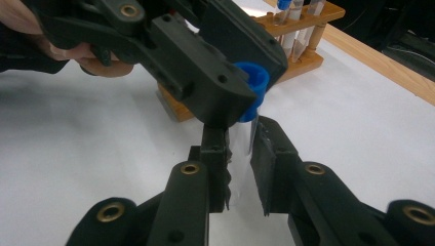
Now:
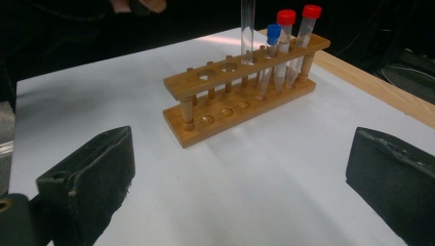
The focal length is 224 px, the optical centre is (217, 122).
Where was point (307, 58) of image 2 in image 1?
[317, 30]
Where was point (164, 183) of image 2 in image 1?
[158, 160]
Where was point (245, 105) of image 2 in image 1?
hidden
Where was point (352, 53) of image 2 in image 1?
[354, 32]
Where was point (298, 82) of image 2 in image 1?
[304, 56]
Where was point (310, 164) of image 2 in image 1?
[314, 144]
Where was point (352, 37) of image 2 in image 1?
[356, 14]
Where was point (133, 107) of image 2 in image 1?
[125, 76]
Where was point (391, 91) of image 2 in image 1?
[400, 71]
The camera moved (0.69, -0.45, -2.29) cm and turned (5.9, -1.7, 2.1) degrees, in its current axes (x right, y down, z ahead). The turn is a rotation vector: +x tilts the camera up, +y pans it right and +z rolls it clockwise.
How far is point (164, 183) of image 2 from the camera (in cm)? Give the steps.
Match in image 1: (158, 160)
Lens distortion: small
Corrected for the turn = (158, 160) rotated by (-5.9, 1.7, -2.1) degrees = (166, 186)
Disparity in y = 186 - 183 = 3 px, too small to triangulate
Depth by eye ≈ 24.8 cm
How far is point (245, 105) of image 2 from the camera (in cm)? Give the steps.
Match in image 1: hidden, so can't triangulate
Depth by eye ≈ 32.7 cm
